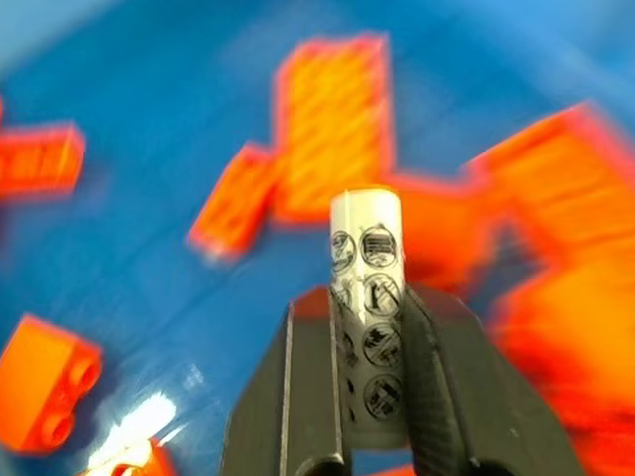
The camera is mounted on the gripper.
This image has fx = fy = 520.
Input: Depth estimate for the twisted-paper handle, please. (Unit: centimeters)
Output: I can't answer that: there isn't a twisted-paper handle in the photo.
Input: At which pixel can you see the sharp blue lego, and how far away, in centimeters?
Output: I'd need a view that shows the sharp blue lego, and this one doesn't.
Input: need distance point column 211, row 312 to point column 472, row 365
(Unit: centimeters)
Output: It comes to 9.5 cm.
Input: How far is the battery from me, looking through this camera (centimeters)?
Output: Somewhere near 9.2 cm.
